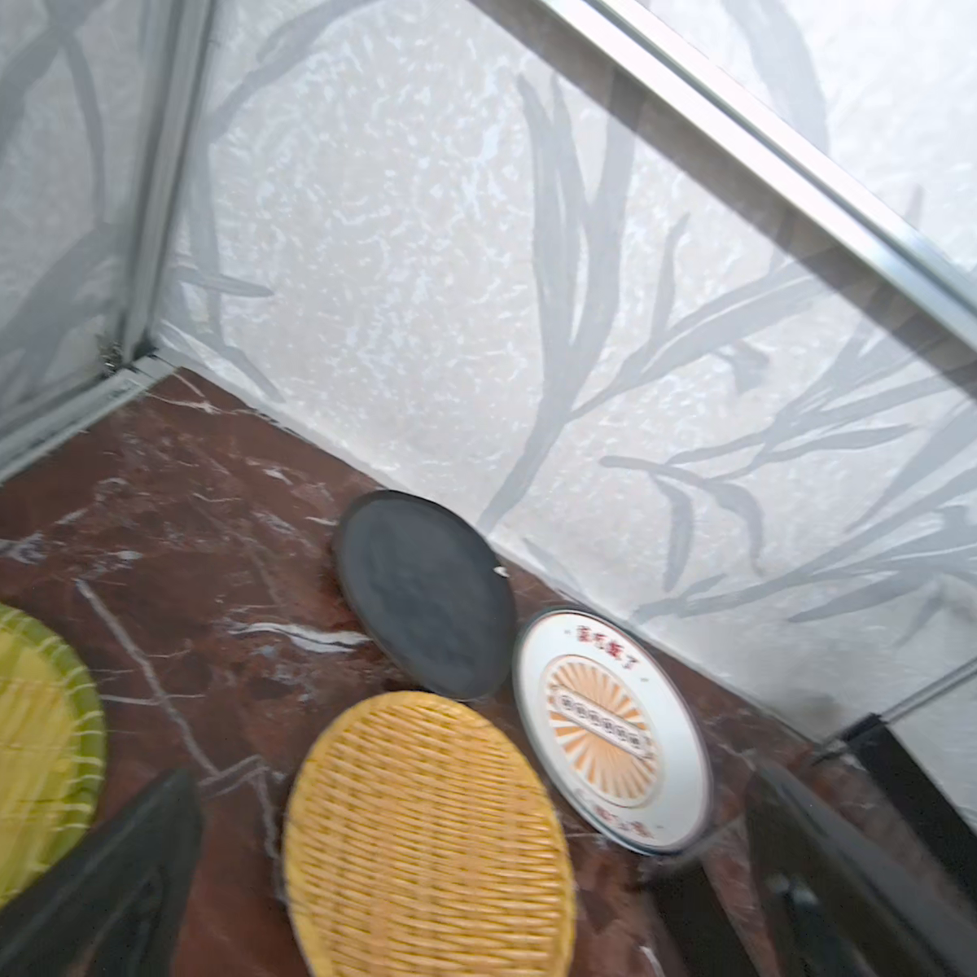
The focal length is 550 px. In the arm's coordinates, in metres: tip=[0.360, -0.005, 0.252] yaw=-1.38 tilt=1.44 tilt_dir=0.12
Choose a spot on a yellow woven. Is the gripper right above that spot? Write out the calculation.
Yellow woven: pixel (428, 869)
Where the gripper would land: below the image
Offset right in the image ≈ 0.106 m
Offset up in the image ≈ 0.091 m
Image right, in the arm's axes = (cos(yaw), sin(yaw)) = (cos(-1.38), sin(-1.38)) = (0.190, -0.982)
Image up, in the arm's axes = (-sin(yaw), cos(yaw)) = (0.982, 0.190)
Move = offset right * image right + offset up * image up = 0.106 * (0.190, -0.982) + 0.091 * (0.982, 0.190) = (0.110, -0.087) m
Target = tip + move = (0.360, -0.005) + (0.110, -0.087) = (0.470, -0.092) m
Distance to move = sqrt(0.110^2 + (-0.087)^2) = 0.140 m
Lined up (within 0.02 m)? 0.140 >= 0.02, so no
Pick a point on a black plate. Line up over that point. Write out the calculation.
Black plate: pixel (428, 595)
Where the gripper would land: below the image
Offset right in the image ≈ 0.092 m
Offset up in the image ≈ 0.279 m
Image right, in the arm's axes = (cos(yaw), sin(yaw)) = (cos(-1.38), sin(-1.38)) = (0.190, -0.982)
Image up, in the arm's axes = (-sin(yaw), cos(yaw)) = (0.982, 0.190)
Move = offset right * image right + offset up * image up = 0.092 * (0.190, -0.982) + 0.279 * (0.982, 0.190) = (0.291, -0.037) m
Target = tip + move = (0.360, -0.005) + (0.291, -0.037) = (0.651, -0.042) m
Distance to move = sqrt(0.291^2 + (-0.037)^2) = 0.293 m
Lined up before moving (within 0.02 m)? 0.293 >= 0.02, so no
